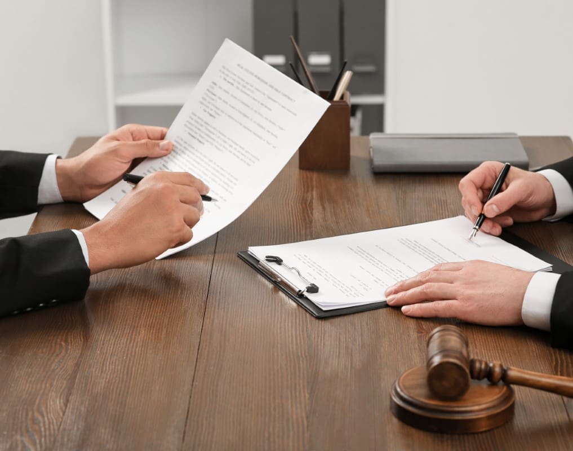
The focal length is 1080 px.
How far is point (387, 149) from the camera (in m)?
1.386
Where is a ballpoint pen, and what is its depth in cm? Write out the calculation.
Position in the image: (139, 178)
Endpoints: (123, 176), (216, 200)
Apparent span = √((216 - 123)² + (200 - 176)²) = 96 px
Real span ≈ 10.2 cm
Distance from the camera = focal length · real span / apparent span = 1080 · 10.2 / 96 = 114.8 cm
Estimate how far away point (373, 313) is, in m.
0.988
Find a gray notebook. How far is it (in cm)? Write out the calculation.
Position in the image: (443, 151)
Endpoints: (370, 152), (524, 150)
Apparent span = √((524 - 370)² + (152 - 150)²) = 154 px
Real span ≈ 19.5 cm
Distance from the camera = focal length · real span / apparent span = 1080 · 19.5 / 154 = 136.8 cm
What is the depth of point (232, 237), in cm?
116.1
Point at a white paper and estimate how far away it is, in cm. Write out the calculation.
Position in the image: (386, 259)
Endpoints: (251, 252), (549, 264)
Apparent span = √((549 - 251)² + (264 - 252)²) = 298 px
Real span ≈ 29.9 cm
Distance from the camera = focal length · real span / apparent span = 1080 · 29.9 / 298 = 108.4 cm
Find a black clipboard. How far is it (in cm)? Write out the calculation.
Position in the image: (374, 306)
Endpoints: (280, 290), (569, 265)
Apparent span = √((569 - 280)² + (290 - 265)²) = 290 px
Real span ≈ 28.3 cm
Distance from the camera = focal length · real span / apparent span = 1080 · 28.3 / 290 = 105.4 cm
